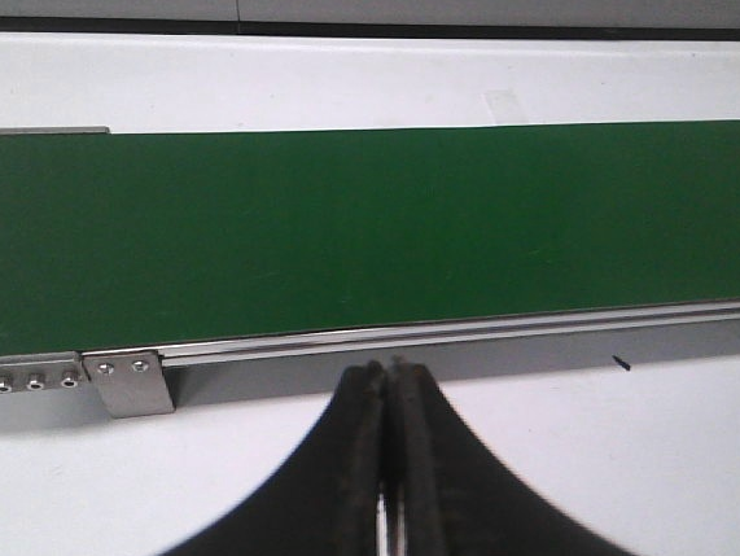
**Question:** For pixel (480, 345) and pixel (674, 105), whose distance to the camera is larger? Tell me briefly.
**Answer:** Pixel (674, 105), it's more distant.

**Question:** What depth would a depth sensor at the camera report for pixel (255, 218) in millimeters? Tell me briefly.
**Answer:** 363 mm.

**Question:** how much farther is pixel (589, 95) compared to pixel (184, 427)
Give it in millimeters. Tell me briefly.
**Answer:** 212 mm more distance.

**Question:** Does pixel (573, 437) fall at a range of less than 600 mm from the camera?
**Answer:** Yes

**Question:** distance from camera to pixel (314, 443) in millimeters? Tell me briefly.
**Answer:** That's 91 mm.

